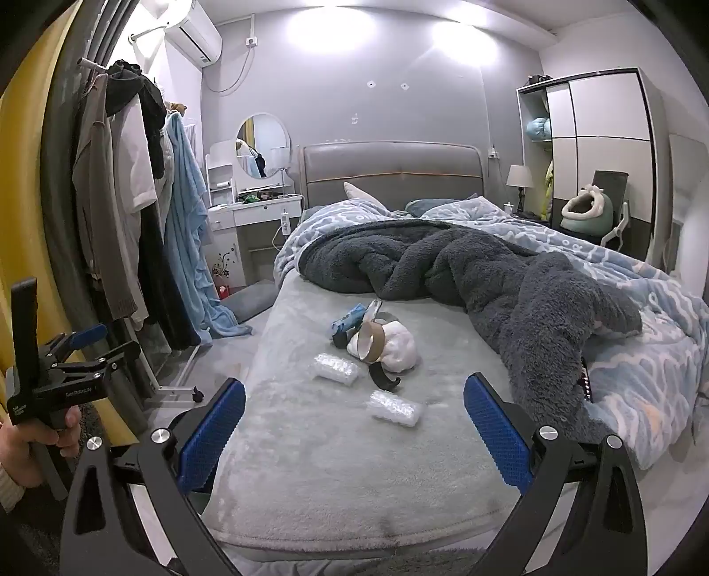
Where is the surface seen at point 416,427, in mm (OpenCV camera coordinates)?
(74, 151, 291)

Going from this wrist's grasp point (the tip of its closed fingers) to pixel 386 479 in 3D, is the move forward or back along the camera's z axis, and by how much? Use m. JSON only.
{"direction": "forward", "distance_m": 0.101}

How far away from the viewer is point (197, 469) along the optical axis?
2.46 inches

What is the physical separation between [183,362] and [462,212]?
1.888 m

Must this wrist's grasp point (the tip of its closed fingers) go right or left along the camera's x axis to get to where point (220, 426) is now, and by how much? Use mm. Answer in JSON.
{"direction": "left", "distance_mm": 50}

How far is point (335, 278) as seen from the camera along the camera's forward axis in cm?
68.3

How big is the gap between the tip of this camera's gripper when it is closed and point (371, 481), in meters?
0.179

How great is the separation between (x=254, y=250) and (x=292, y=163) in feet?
2.401

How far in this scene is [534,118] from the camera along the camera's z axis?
1812mm

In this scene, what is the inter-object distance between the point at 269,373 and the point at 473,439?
0.318 meters

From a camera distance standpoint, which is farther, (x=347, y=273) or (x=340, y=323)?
(x=347, y=273)

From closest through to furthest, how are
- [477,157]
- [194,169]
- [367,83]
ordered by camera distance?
[194,169], [367,83], [477,157]

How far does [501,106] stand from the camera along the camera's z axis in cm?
181.9

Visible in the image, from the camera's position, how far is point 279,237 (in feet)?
6.400

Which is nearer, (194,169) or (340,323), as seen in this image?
(340,323)

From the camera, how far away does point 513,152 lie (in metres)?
1.997

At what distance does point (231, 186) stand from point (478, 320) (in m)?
2.003

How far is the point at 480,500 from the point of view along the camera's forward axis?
0.624ft

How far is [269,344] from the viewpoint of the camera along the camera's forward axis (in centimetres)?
51.7

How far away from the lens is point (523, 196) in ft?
6.822

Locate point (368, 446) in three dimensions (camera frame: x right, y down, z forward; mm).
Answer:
(16, 164, 271)

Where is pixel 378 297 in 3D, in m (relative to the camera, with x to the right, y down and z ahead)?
(0.059, -0.005, 0.670)

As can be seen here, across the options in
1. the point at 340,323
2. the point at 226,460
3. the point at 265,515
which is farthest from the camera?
the point at 340,323

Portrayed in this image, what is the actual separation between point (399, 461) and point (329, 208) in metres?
1.313

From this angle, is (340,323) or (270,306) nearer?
(340,323)

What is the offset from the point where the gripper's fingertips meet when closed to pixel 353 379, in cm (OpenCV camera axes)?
(-0.2, 7.8, 24.6)

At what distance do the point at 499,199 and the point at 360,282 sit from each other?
7.030 feet
